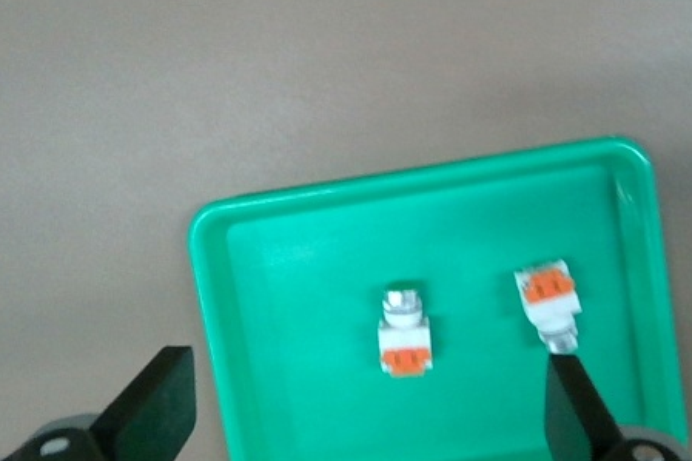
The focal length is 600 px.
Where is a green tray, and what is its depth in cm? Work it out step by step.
Location: (333, 440)
Endpoints: (215, 372), (668, 299)
Span in pixels = √((668 − 215)² + (372 − 299)²) = 459 px
Actual span ≈ 33.4 cm
Distance from the camera = focal length × actual span ÷ span in pixels = 600 × 33.4 ÷ 459 = 43.7 cm
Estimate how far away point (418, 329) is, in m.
0.427
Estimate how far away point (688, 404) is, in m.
0.460
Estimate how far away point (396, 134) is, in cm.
44.6
